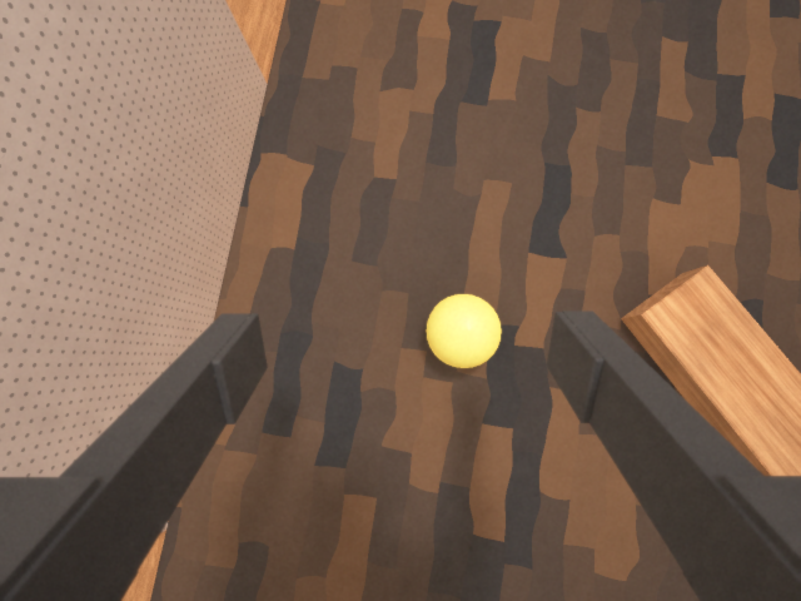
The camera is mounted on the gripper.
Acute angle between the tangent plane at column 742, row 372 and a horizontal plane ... 0 degrees
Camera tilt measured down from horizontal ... 81 degrees
